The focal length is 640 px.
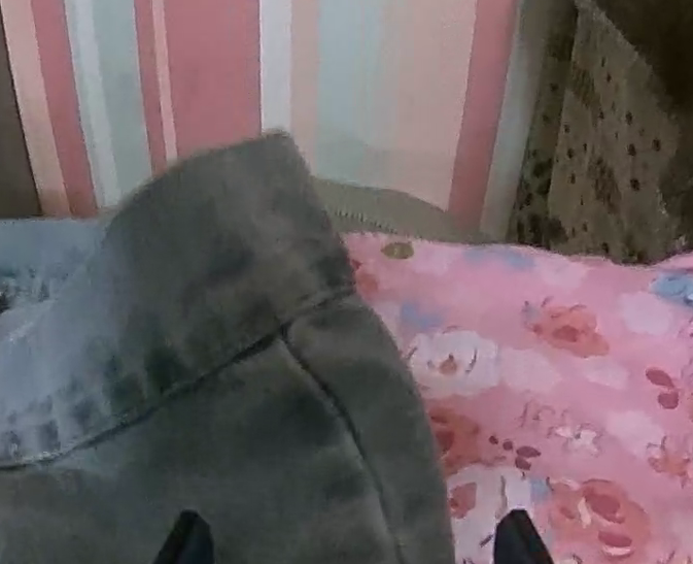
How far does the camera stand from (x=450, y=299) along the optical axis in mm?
276

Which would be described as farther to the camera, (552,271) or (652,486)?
(552,271)

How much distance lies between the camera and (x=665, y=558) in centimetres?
17.4

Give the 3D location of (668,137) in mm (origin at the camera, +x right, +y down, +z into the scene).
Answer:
(216, -103, 385)

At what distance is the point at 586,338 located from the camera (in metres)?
0.258

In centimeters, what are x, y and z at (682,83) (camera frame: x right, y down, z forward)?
(21.7, -13.5, 36.0)

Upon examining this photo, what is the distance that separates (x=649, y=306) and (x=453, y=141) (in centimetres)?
52.2

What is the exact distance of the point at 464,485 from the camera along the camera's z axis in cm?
19.8

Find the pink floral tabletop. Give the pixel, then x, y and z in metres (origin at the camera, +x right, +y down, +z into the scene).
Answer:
(658, 421), at (0.122, 0.052, 0.223)

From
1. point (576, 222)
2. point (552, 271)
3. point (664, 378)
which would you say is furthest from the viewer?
point (576, 222)

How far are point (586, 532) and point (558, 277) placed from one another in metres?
0.135

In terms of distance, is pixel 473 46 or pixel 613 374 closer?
pixel 613 374

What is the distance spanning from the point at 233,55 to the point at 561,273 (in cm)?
54.6

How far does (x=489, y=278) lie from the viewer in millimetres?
287

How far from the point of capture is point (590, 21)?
536mm

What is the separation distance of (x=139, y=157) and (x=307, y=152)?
8.71 inches

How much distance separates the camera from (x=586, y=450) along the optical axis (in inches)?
8.26

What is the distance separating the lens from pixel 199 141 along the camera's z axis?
779 mm
